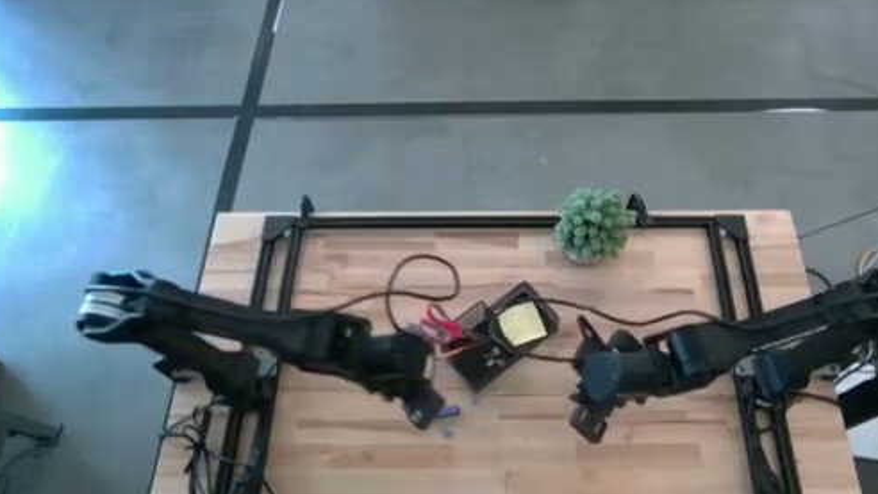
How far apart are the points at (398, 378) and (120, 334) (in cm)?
34.7
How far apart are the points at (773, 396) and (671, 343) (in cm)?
30.4
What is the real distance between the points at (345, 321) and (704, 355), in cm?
45.7
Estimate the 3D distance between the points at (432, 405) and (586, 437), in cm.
22.5
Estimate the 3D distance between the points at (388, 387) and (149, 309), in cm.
31.5
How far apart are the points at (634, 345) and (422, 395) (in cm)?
33.8
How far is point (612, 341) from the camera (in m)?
0.88
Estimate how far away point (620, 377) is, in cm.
70.5
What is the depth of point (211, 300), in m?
0.68
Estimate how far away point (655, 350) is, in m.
0.73
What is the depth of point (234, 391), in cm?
89.4
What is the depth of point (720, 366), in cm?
68.7
